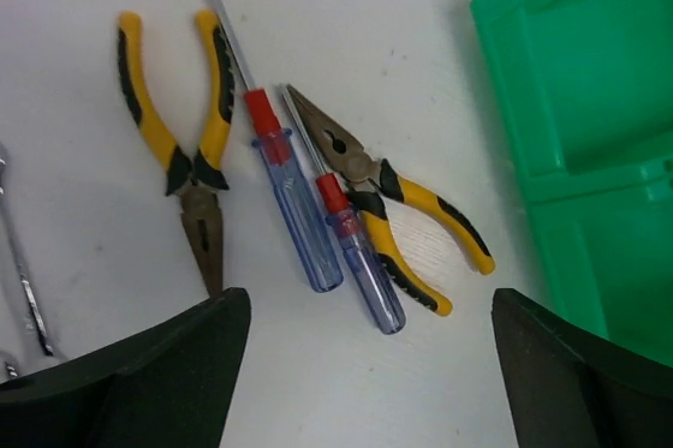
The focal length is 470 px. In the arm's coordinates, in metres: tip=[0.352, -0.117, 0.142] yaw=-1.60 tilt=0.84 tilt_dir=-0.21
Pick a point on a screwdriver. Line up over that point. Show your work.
Screwdriver: at (373, 279)
Spot straight below the gripper: (335, 261)
Error right in the picture ≈ 0.021 m
Error up in the picture ≈ -0.010 m
Picture right, in the arm's axes = (cos(yaw), sin(yaw)) = (cos(-1.60), sin(-1.60)) = (-0.029, -1.000)
Picture up, in the arm's axes = (-sin(yaw), cos(yaw)) = (1.000, -0.029)
Move = error right · picture right + error up · picture up = 0.021 · (-0.029, -1.000) + (-0.010) · (1.000, -0.029) = (-0.011, -0.021) m
New position = tip + move = (0.352, -0.117) + (-0.011, -0.021) = (0.341, -0.138) m
Length of the move = √((-0.011)² + (-0.021)²) = 0.024 m
Lined up to begin with (within 0.02 m)? 0.024 ≥ 0.02, so no
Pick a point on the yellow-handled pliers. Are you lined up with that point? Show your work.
Yellow-handled pliers: at (369, 177)
Spot straight below the gripper: (335, 261)
Error right in the picture ≈ 0.021 m
Error up in the picture ≈ 0.050 m
Picture right, in the arm's axes = (cos(yaw), sin(yaw)) = (cos(-1.60), sin(-1.60)) = (-0.029, -1.000)
Picture up, in the arm's axes = (-sin(yaw), cos(yaw)) = (1.000, -0.029)
Move = error right · picture right + error up · picture up = 0.021 · (-0.029, -1.000) + 0.050 · (1.000, -0.029) = (0.049, -0.022) m
New position = tip + move = (0.352, -0.117) + (0.049, -0.022) = (0.401, -0.139) m
Length of the move = √(0.049² + (-0.022)²) = 0.054 m
Lined up (within 0.02 m)? 0.054 ≥ 0.02, so no
